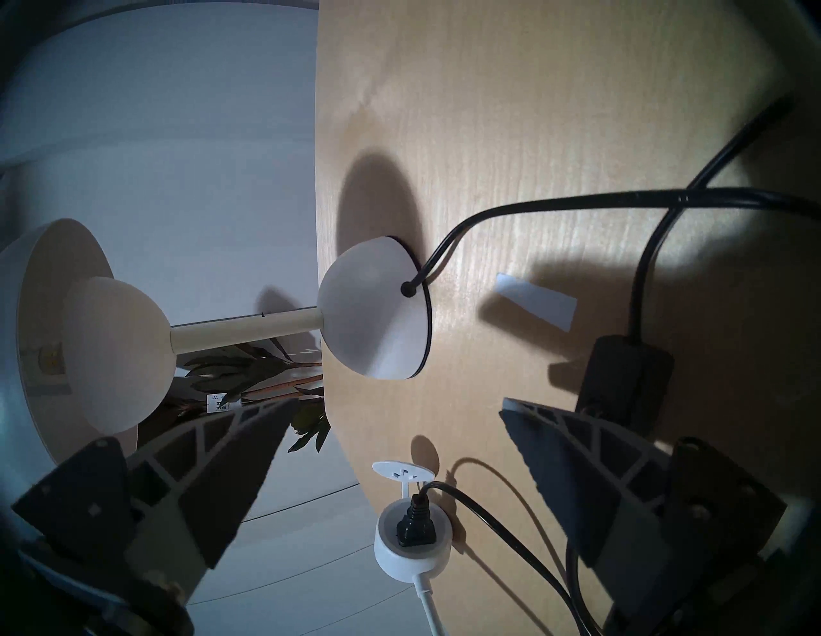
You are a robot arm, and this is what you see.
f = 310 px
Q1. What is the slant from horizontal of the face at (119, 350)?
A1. Approximately 54°

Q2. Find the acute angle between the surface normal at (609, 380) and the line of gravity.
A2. Approximately 24°

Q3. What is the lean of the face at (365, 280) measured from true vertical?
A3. Approximately 40°

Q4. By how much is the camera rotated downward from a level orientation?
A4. Approximately 30°

